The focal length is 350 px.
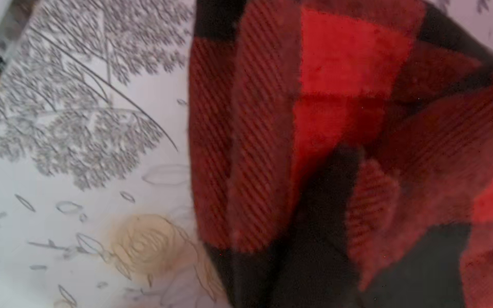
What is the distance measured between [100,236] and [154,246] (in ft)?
0.07

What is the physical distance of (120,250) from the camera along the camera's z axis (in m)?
0.15

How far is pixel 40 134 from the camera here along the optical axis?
133 mm

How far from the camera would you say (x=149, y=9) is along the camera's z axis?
4.67 inches

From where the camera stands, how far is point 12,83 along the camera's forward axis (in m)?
0.13

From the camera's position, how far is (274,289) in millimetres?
75

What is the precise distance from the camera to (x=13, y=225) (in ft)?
0.48

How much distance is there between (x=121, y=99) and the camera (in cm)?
13.0

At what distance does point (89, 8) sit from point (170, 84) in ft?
0.12

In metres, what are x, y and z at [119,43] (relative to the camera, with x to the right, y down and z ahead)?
(-0.044, -0.037, 0.123)

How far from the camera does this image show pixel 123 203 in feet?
0.48

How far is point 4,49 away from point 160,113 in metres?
0.05

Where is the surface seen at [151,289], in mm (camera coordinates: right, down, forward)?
(-39, 52, 161)

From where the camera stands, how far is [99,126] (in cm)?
13.3

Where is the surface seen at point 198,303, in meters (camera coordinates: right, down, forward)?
(-0.020, 0.060, 0.166)
